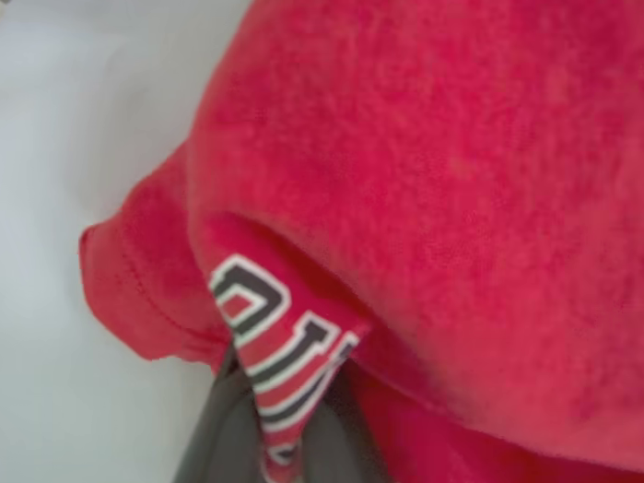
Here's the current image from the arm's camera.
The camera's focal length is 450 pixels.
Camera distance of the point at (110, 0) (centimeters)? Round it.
It's about 13 centimeters away.
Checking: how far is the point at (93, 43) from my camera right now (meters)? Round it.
Roughly 0.14 meters from the viewpoint.
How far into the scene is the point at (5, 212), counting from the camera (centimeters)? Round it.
Roughly 13 centimeters.
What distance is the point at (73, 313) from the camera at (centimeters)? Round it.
13 centimeters, roughly.
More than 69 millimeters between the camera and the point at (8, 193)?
Yes.
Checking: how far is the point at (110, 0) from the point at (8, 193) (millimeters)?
About 67 millimeters apart.
